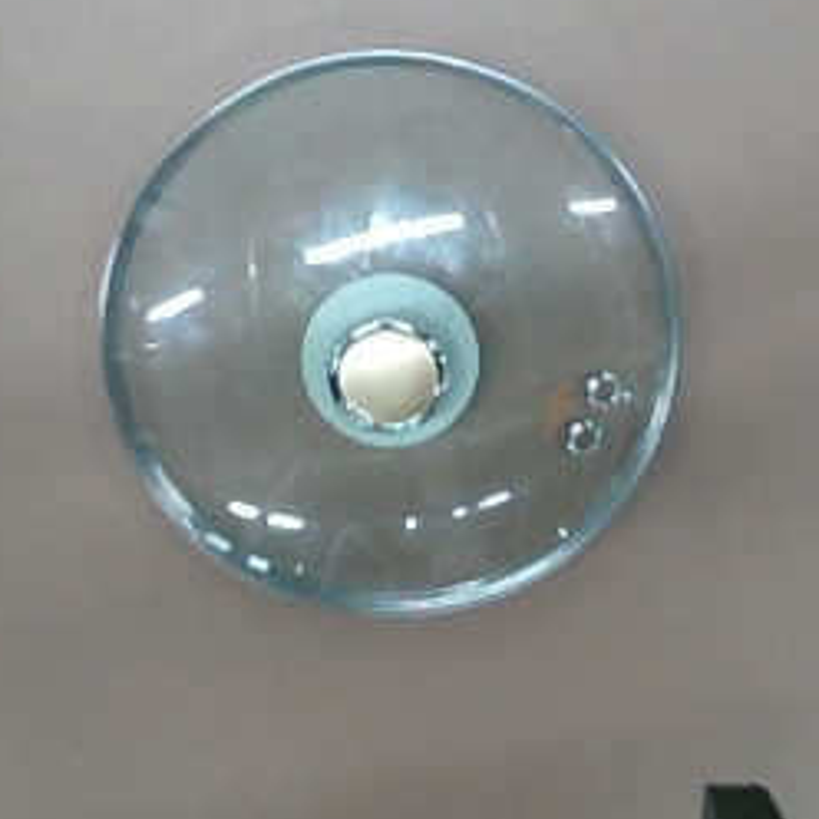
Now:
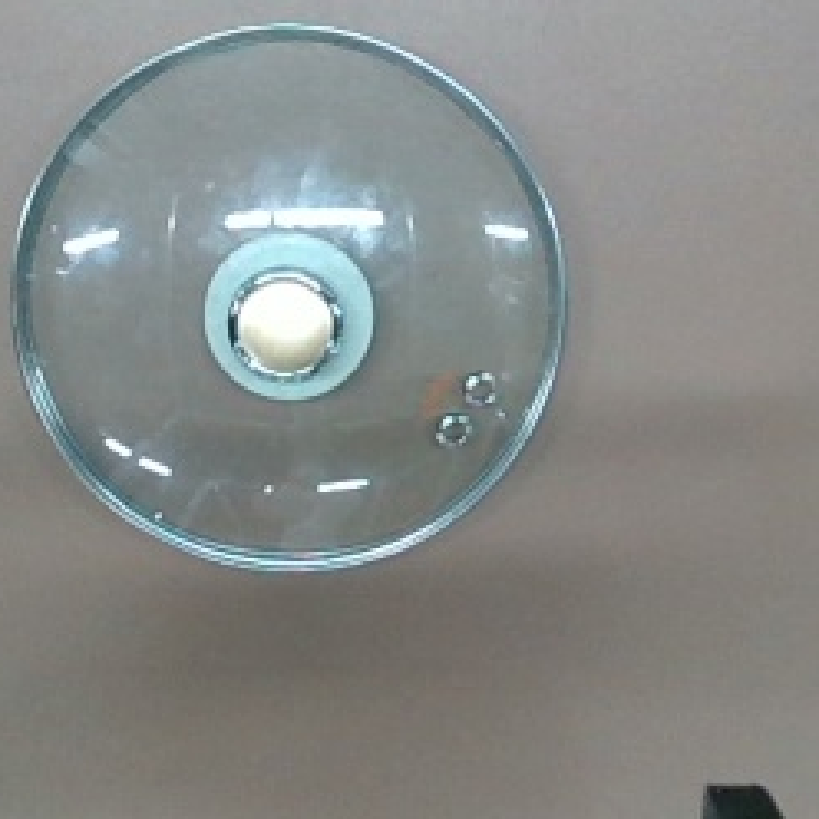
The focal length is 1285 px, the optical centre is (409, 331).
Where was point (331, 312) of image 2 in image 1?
[432, 351]
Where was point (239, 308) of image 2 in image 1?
[338, 366]
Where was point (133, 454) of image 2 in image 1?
[261, 512]
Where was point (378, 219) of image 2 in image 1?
[461, 234]
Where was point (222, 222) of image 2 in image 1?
[301, 273]
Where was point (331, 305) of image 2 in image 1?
[431, 343]
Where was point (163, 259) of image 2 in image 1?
[251, 326]
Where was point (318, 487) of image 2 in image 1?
[457, 511]
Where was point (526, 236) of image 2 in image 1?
[617, 220]
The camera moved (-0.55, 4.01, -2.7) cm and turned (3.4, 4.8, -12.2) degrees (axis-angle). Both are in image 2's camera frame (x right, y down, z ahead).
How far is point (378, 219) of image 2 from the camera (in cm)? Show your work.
In image 1: (461, 234)
Lens distortion: small
Corrected for the turn = (461, 234) rotated by (-3.4, -4.8, 12.2) degrees = (365, 312)
Shift in y = 312 - 219 = 93 px
Pixels from centre = 312 - 331 = -19 px
Depth = (focal length * move down - pixels from centre * move ahead) / shift = (1285 * 4.01 - (-19) * (-2.7)) / 93 = (5152.85 - 51.3) / 93 = 5101.55 / 93 = 54.9 cm
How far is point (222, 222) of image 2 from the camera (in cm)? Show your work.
In image 1: (301, 273)
Lens distortion: small
Corrected for the turn = (301, 273) rotated by (-3.4, -4.8, 12.2) degrees = (199, 315)
Shift in y = 315 - 222 = 93 px
Pixels from centre = 315 - 331 = -16 px
Depth = (focal length * move down - pixels from centre * move ahead) / shift = (1285 * 4.01 - (-16) * (-2.7)) / 93 = (5152.85 - 43.2) / 93 = 5109.65 / 93 = 54.9 cm
